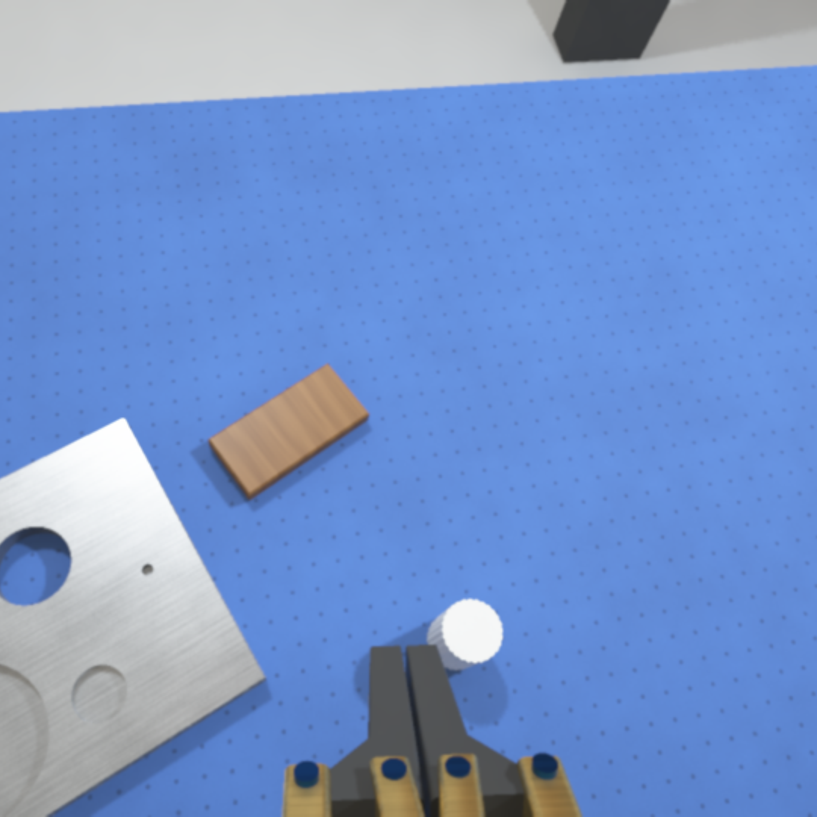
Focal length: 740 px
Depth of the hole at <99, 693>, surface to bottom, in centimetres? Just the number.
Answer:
0.3
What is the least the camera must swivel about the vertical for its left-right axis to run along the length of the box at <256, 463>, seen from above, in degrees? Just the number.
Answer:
40
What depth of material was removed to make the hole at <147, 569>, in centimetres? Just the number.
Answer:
0.4
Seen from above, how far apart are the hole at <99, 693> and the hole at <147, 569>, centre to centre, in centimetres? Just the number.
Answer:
4.5
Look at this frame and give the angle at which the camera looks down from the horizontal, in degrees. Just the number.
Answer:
64
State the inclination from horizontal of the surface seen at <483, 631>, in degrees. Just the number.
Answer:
0
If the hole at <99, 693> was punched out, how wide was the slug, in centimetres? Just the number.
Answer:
1.9
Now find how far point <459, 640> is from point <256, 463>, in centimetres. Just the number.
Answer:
10.4
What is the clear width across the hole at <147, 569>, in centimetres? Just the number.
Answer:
0.4
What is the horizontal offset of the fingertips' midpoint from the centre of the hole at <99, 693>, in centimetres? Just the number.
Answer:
9.0
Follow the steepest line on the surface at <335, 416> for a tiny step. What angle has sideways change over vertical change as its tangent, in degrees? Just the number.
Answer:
90
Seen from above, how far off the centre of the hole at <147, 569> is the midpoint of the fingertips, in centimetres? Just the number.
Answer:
9.1
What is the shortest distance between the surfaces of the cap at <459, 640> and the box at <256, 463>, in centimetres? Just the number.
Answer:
8.1
